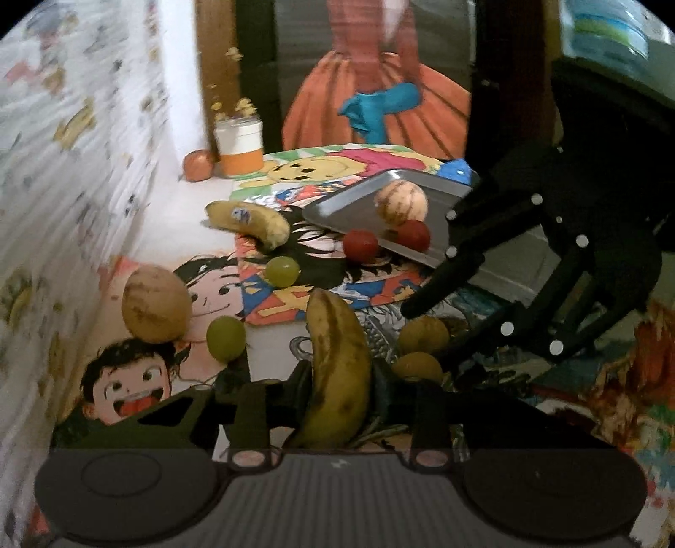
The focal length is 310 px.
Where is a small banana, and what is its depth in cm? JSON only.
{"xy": [249, 221], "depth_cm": 29.5}
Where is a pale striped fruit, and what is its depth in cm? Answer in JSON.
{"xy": [401, 200], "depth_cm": 27.0}
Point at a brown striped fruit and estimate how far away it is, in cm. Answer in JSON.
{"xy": [155, 310], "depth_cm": 16.6}
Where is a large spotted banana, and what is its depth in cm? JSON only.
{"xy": [338, 358], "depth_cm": 13.8}
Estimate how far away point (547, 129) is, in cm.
67.2
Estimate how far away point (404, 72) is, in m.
0.721
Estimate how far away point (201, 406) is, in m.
0.082
